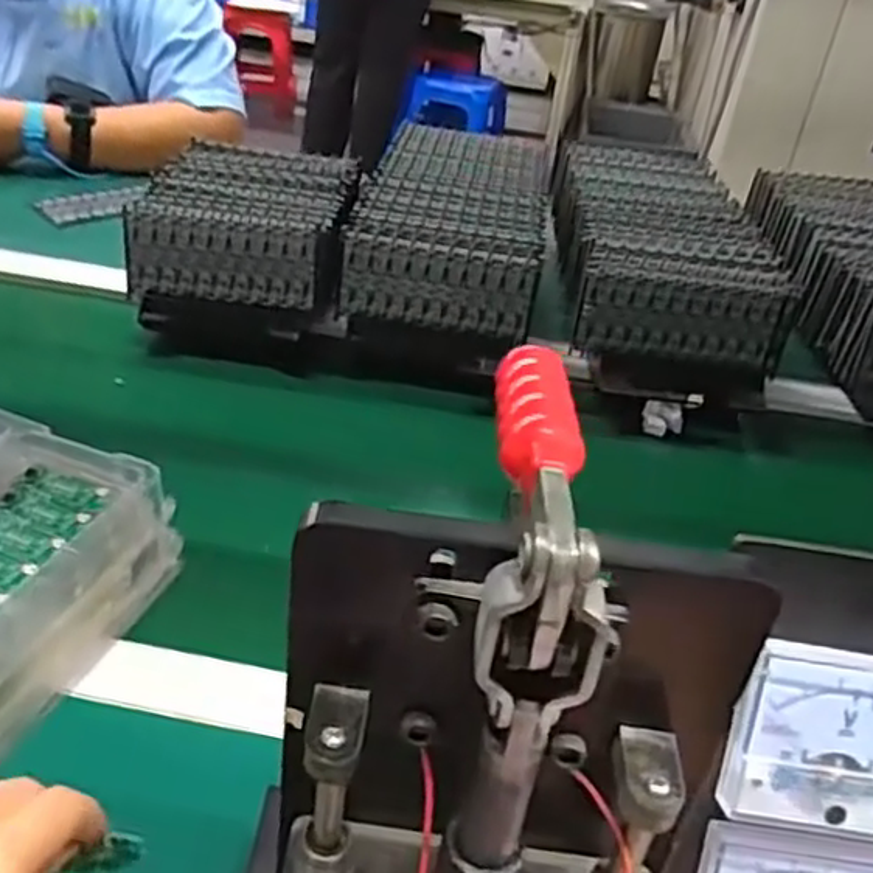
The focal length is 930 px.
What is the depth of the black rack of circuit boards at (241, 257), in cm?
85.9
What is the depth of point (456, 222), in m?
0.88
